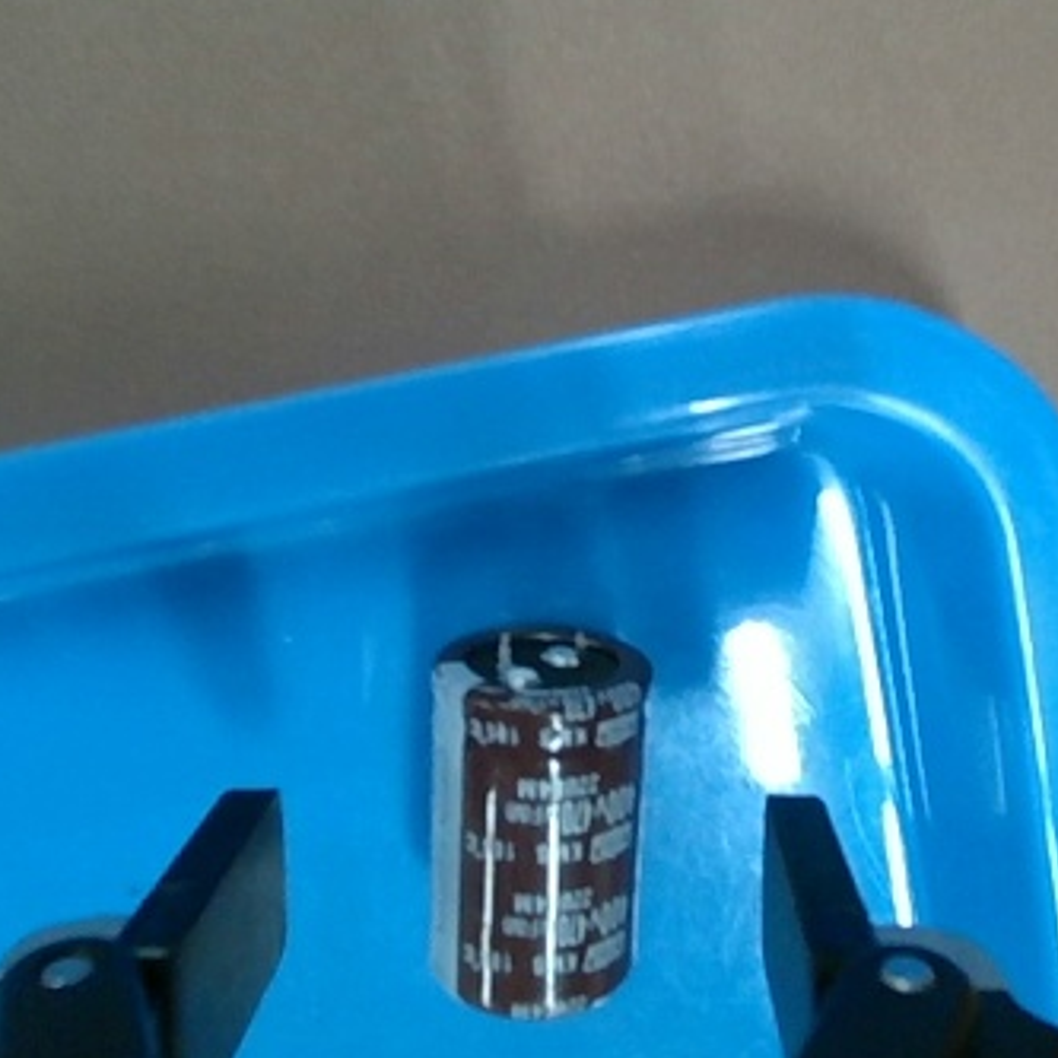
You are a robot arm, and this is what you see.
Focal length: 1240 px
- Estimate the camera's range to the dark brown capacitor.
A. 328 millimeters
B. 79 millimeters
C. 161 millimeters
D. 669 millimeters
- C
- What would the dark brown capacitor measure tip to tip?
A. 17 millimeters
B. 53 millimeters
C. 36 millimeters
D. 24 millimeters
- B
- how wide the dark brown capacitor is?
A. 14 millimeters
B. 27 millimeters
- B
